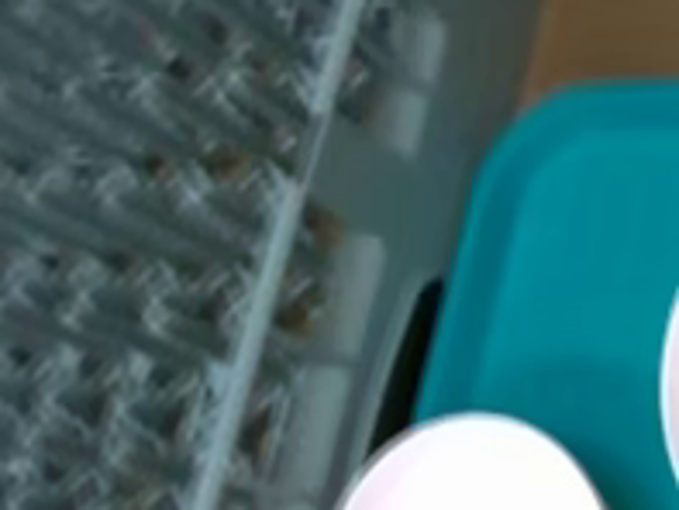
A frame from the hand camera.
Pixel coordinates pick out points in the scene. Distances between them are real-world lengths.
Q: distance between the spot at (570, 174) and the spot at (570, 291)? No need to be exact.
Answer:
2 in
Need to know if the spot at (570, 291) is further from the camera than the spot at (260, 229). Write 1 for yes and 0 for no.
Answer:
0
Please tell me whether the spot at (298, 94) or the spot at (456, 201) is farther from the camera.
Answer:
the spot at (298, 94)
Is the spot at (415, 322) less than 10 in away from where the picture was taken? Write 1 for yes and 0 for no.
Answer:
0
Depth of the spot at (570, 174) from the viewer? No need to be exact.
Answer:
18 in
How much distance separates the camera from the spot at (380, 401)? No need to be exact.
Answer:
17 in
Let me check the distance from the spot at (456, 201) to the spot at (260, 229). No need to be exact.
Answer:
4 in
